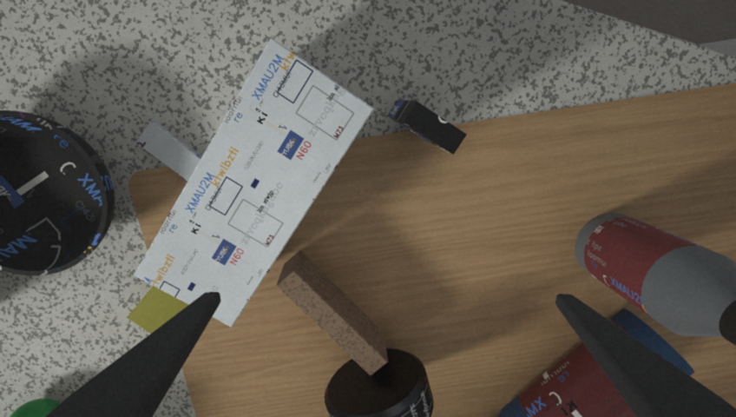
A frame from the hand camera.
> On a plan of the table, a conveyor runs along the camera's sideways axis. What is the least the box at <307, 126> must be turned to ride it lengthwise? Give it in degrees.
56 deg
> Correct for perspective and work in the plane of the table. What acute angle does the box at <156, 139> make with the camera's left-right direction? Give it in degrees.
40 deg
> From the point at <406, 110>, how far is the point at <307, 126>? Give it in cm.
6 centimetres
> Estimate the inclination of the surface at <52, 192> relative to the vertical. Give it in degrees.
90 deg
